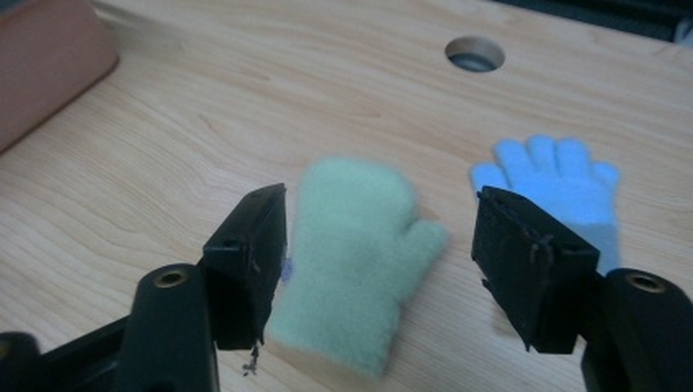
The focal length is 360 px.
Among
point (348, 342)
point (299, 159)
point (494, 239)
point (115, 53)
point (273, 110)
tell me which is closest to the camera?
point (494, 239)

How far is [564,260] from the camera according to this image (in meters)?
0.067

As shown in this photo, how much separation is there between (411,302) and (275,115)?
0.166m

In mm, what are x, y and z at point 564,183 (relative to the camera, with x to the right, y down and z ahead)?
(132, -8, 212)

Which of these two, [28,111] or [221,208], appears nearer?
[221,208]

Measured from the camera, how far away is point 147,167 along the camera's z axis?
0.795 ft

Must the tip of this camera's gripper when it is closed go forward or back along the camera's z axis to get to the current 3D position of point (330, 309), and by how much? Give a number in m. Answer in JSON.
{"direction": "forward", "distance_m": 0.057}

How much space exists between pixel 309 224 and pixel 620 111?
243 millimetres

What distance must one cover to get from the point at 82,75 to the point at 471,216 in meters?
0.310

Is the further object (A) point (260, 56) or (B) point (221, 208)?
(A) point (260, 56)

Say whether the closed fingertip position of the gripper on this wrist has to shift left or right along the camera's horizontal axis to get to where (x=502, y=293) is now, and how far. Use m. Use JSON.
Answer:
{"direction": "right", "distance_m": 0.029}

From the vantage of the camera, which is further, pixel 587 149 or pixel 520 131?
pixel 520 131

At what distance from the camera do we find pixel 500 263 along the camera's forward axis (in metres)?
0.085

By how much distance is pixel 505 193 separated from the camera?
3.63 inches

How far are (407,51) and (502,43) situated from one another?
0.276 ft

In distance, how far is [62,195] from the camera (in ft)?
0.761

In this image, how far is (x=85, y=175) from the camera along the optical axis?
240 mm

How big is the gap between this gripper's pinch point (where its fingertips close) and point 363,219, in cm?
7.9

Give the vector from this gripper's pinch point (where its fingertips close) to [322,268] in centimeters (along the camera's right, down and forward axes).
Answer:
(-2.0, 2.8, 6.8)

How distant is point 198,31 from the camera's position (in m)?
0.327

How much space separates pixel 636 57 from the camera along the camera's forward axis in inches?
11.44

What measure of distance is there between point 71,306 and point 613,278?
24.1 centimetres

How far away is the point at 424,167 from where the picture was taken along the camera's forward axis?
0.236 m

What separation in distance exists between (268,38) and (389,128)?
0.151m

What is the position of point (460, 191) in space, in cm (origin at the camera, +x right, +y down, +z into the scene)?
(7.3, -0.3, 22.5)

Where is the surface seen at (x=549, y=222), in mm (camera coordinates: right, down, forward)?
(45, 6, 77)

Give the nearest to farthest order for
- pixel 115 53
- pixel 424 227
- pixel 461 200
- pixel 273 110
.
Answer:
pixel 424 227 < pixel 461 200 < pixel 273 110 < pixel 115 53
